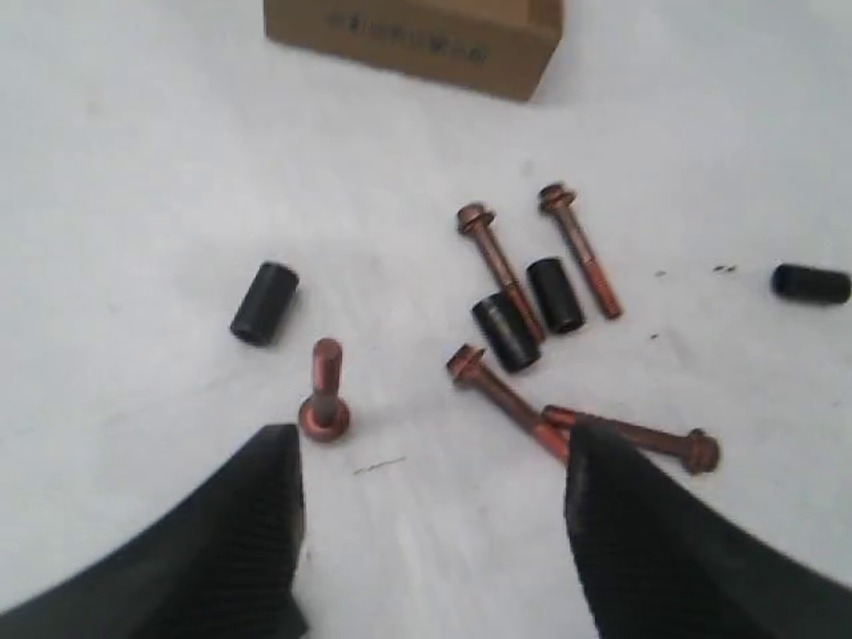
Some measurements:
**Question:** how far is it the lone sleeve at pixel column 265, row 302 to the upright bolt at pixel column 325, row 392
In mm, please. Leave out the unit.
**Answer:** 58

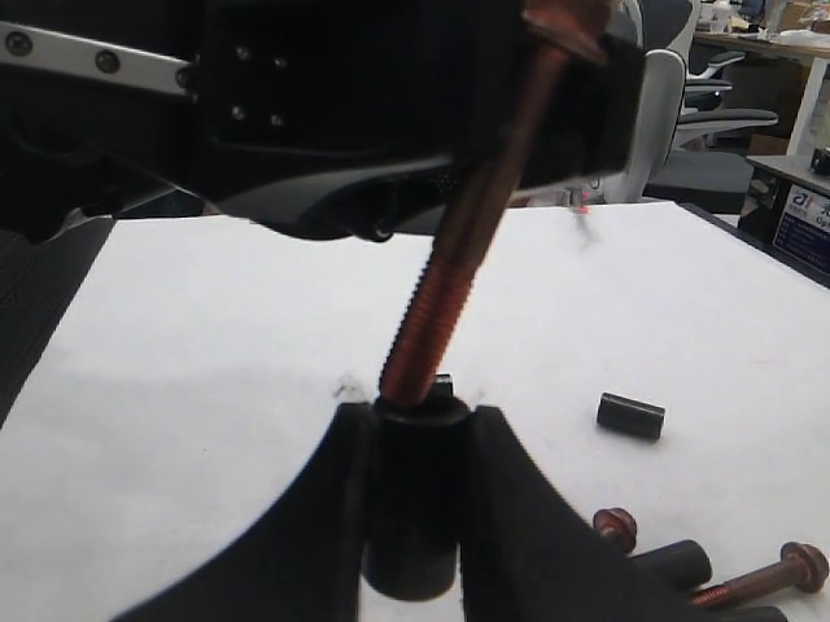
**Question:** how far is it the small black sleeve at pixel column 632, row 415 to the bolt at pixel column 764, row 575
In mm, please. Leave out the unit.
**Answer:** 102

